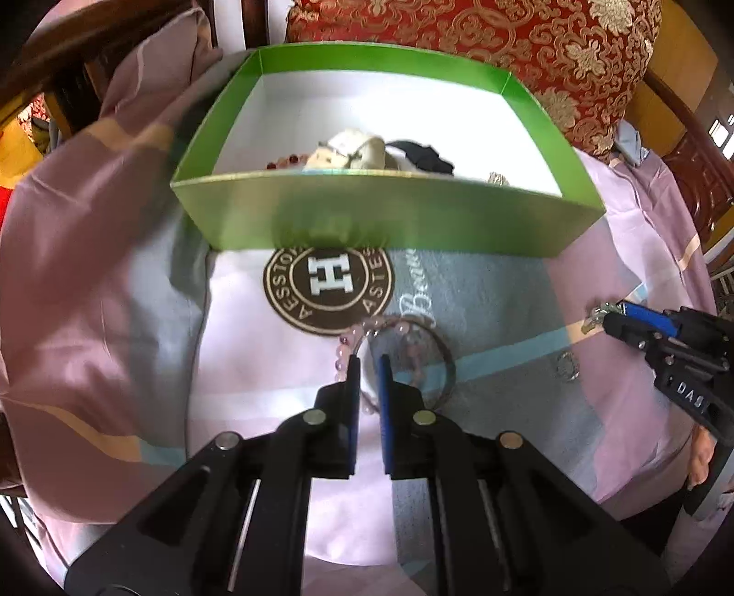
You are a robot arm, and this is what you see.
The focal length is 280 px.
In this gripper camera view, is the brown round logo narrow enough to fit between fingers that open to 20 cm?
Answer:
Yep
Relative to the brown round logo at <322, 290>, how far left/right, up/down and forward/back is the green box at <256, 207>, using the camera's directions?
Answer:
3.2 cm to the left / 4.5 cm up / 3.3 cm back
